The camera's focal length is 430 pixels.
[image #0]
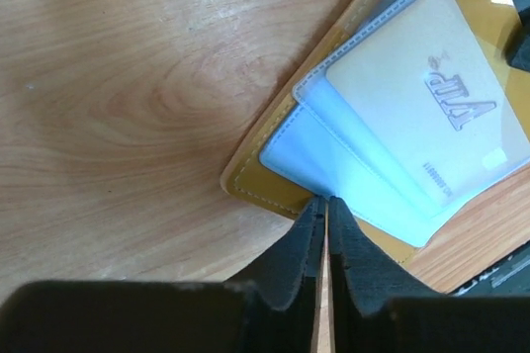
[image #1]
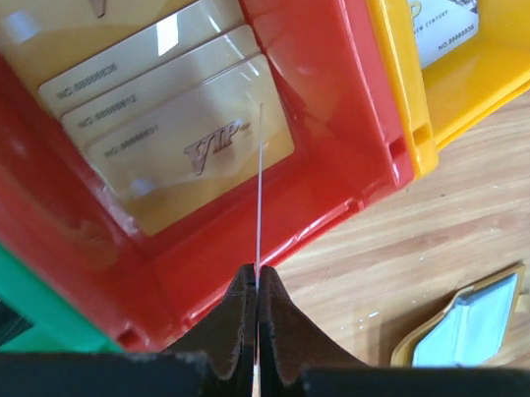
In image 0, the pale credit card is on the right.
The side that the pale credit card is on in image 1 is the left.
